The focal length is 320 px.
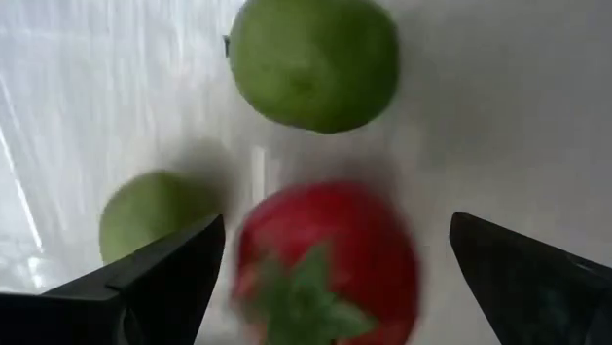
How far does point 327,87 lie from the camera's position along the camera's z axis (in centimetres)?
8.2

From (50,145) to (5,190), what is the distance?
0.153 ft

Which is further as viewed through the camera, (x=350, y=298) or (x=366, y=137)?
(x=366, y=137)

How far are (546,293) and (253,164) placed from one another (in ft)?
0.384

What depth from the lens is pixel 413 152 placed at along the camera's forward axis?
0.449ft

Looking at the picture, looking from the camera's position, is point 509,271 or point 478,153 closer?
point 509,271

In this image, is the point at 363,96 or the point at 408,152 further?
the point at 408,152

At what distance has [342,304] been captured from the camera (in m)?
0.093

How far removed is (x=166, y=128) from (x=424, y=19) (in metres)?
0.120

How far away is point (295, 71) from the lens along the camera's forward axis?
0.082m

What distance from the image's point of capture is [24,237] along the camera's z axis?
18.8cm

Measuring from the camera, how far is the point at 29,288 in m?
0.204

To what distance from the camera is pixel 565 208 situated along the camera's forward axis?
13.6 centimetres

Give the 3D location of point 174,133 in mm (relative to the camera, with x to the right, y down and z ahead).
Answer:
(-62, -19, 149)

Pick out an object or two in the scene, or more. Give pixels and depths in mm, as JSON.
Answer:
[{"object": "red tomato", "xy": [325, 264], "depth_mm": 95}]

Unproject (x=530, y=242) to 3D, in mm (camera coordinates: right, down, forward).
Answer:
(59, 18, 81)

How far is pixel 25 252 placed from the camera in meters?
0.193

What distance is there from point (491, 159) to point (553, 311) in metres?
0.080
